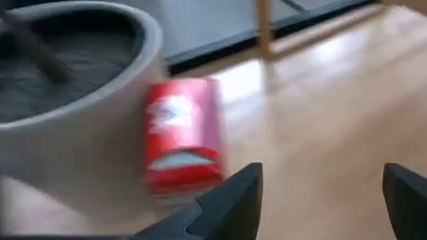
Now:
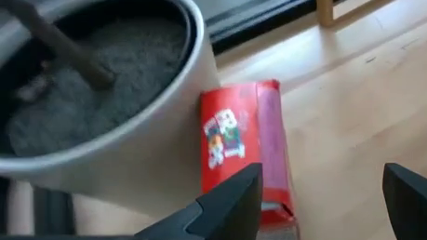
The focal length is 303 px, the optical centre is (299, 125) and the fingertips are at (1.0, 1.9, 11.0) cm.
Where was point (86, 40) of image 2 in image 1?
[44, 45]
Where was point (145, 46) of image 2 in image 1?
[100, 52]
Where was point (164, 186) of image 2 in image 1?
[105, 173]
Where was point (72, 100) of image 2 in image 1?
[26, 91]
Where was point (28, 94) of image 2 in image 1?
out of view
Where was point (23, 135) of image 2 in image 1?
out of view
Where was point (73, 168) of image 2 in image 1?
[14, 139]
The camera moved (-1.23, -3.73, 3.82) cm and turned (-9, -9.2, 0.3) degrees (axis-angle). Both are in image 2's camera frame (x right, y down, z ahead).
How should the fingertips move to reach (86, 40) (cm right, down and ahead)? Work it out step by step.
Same point in image 1: (44, 45)
Lens distortion: small
Without the rotation = (44, 45) rotated by (9, 9.2, -0.3) degrees = (107, 5)
Disparity in y = 5 - 40 = -35 px
Pixels from centre = 5 - 125 = -120 px
Depth = (focal length * move down - pixels from centre * move ahead) / disparity = (303 * (-3.73) - (-120) * 3.82) / (-35) = (-1130.19 - (-458.4)) / (-35) = -671.79 / (-35) = 19.2 cm
Right of the camera ~ -13.7 cm
Down from the camera ~ -5.5 cm
From the fingertips = (right, down, depth) - fingertips = (-13.7, -5.5, 19.2) - (1.0, 1.9, 11.0) = (-14.7, -7.4, 8.2) cm
Would closing now pinch that exact spot? no
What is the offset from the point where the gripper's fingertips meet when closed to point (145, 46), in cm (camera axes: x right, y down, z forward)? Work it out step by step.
Same point in image 1: (100, 52)
Lens distortion: small
Without the rotation = (100, 52) rotated by (9, 9.2, -0.3) degrees = (155, 9)
Disparity in y = 9 - 46 = -37 px
Pixels from centre = 9 - 125 = -116 px
Depth = (focal length * move down - pixels from centre * move ahead) / disparity = (303 * (-3.73) - (-116) * 3.82) / (-37) = (-1130.19 - (-443.12)) / (-37) = -687.07 / (-37) = 18.6 cm
Right of the camera ~ -9.6 cm
Down from the camera ~ -4.9 cm
From the fingertips = (right, down, depth) - fingertips = (-9.6, -4.9, 18.6) - (1.0, 1.9, 11.0) = (-10.6, -6.8, 7.6) cm
Would closing now pinch that exact spot? no
